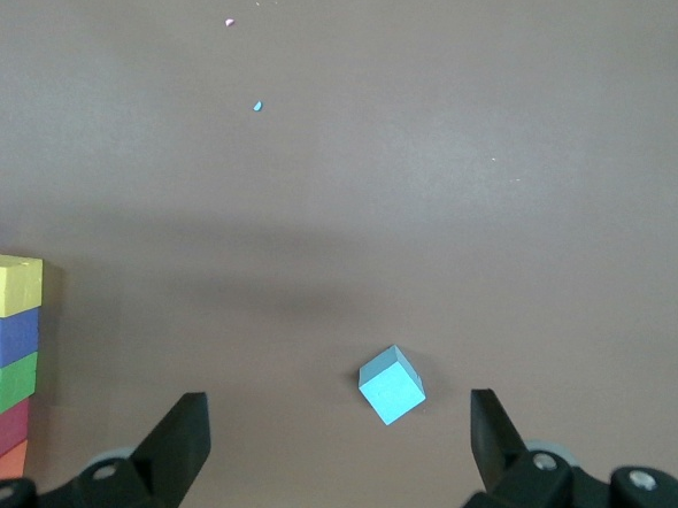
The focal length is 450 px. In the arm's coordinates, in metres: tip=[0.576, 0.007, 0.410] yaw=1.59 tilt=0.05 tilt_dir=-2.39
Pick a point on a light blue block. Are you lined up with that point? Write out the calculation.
Light blue block: pixel (392, 387)
Where the gripper would land: (369, 254)
Error right in the image ≈ 0.026 m
Error up in the image ≈ -0.153 m
Image right, in the arm's axes = (cos(yaw), sin(yaw)) = (cos(1.59), sin(1.59)) = (-0.019, 1.000)
Image up, in the arm's axes = (-sin(yaw), cos(yaw)) = (-1.000, -0.019)
Move = error right × image right + error up × image up = 0.026 × (-0.019, 1.000) + (-0.153) × (-1.000, -0.019) = (0.153, 0.029) m
Target = tip + move = (0.576, 0.007) + (0.153, 0.029) = (0.729, 0.036) m
Length of the move = √(0.153² + 0.029²) = 0.156 m
Lined up (within 0.02 m)? 0.156 ≥ 0.02, so no
